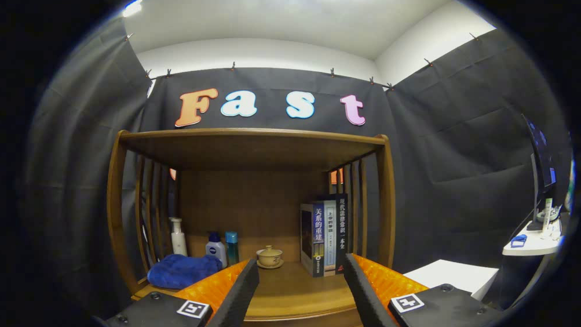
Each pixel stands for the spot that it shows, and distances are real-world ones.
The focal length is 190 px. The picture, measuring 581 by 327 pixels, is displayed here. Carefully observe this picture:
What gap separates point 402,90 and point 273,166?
1.459 m

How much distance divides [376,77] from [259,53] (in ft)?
4.405

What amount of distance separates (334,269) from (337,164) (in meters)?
0.378

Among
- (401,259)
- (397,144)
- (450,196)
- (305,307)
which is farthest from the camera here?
(397,144)

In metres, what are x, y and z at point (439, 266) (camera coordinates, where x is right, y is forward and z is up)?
(0.714, 0.522, -0.545)

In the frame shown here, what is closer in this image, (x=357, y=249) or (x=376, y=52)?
(x=357, y=249)

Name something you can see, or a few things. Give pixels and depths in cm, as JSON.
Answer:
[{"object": "countertop", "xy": [299, 297], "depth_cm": 33.0}, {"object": "books", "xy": [318, 236], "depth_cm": 45.9}, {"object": "small white bottle", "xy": [216, 250], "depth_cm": 49.9}]

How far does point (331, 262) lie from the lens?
0.444 metres

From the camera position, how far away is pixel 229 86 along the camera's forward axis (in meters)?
1.155

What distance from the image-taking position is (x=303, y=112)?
1.188m

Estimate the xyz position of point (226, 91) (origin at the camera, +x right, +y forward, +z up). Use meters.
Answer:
(-0.438, 1.139, 0.574)

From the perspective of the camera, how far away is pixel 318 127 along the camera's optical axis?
1177 mm

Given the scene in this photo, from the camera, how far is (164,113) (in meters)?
1.013

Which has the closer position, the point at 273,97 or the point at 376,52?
the point at 273,97

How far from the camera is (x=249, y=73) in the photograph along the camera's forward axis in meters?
1.220

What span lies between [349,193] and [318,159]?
14.3 centimetres

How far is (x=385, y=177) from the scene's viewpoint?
0.355 m

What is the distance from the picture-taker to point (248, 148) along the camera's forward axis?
16.27 inches
